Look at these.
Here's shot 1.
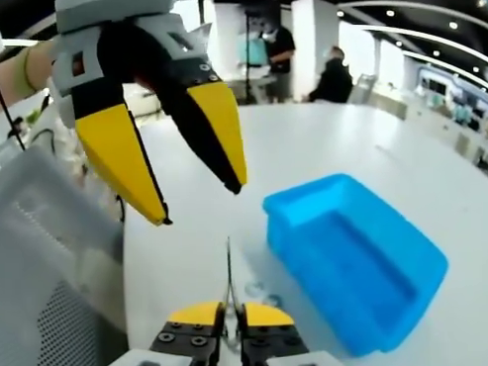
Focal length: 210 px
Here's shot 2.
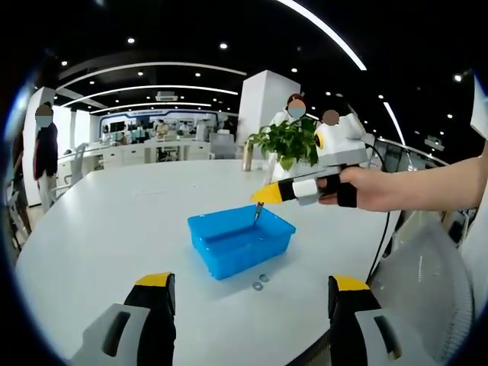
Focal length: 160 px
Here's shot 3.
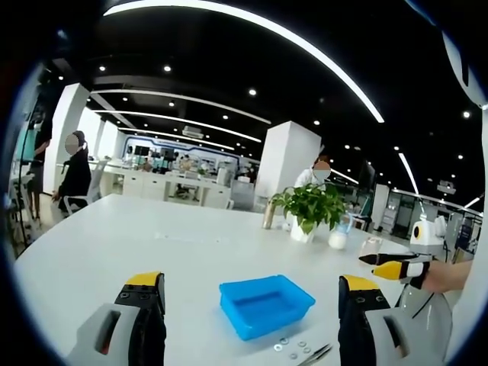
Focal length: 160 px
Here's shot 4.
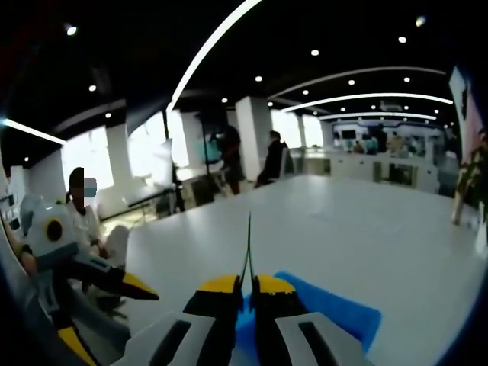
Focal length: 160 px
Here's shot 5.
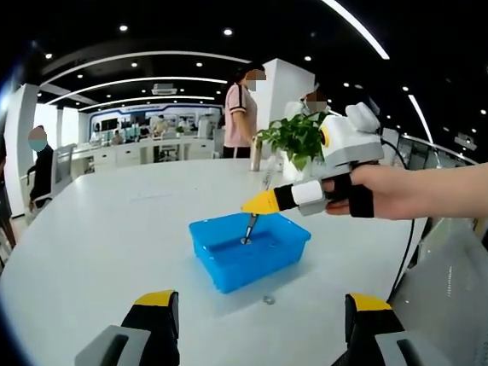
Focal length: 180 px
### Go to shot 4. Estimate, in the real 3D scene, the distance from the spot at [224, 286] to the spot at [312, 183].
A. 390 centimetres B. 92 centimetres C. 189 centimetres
B. 92 centimetres

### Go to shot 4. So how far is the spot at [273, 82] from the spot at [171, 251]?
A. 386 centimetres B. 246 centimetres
A. 386 centimetres

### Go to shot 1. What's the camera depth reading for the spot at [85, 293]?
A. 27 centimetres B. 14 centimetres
B. 14 centimetres

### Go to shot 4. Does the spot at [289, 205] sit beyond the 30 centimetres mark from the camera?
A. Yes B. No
A. Yes

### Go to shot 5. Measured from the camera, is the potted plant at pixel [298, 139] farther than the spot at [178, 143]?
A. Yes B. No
B. No

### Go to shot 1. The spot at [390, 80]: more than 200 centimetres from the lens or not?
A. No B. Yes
B. Yes

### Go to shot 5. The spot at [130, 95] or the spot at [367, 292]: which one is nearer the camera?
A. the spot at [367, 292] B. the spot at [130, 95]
A. the spot at [367, 292]

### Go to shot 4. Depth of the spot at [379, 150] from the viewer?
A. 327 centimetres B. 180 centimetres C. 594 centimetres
A. 327 centimetres

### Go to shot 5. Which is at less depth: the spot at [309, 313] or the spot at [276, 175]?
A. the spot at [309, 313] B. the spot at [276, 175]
A. the spot at [309, 313]

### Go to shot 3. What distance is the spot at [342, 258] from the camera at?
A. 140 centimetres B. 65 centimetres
B. 65 centimetres

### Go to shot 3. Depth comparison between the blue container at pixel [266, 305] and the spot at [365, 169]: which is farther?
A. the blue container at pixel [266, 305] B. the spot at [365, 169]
B. the spot at [365, 169]

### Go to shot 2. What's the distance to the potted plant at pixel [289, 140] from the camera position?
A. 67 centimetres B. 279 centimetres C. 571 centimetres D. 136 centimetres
A. 67 centimetres

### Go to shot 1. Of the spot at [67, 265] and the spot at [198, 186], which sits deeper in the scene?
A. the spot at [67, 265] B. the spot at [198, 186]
B. the spot at [198, 186]

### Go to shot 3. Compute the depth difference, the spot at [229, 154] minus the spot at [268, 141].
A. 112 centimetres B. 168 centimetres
B. 168 centimetres

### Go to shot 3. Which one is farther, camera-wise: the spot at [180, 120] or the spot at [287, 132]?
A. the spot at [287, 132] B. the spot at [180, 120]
B. the spot at [180, 120]

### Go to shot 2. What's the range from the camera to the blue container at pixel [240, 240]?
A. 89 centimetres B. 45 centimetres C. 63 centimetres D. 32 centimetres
D. 32 centimetres

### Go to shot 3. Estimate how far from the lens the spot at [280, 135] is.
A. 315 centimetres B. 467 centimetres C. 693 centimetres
A. 315 centimetres

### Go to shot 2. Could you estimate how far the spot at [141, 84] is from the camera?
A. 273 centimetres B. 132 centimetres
A. 273 centimetres

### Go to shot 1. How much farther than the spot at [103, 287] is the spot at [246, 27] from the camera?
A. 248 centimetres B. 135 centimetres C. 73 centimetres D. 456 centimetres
B. 135 centimetres

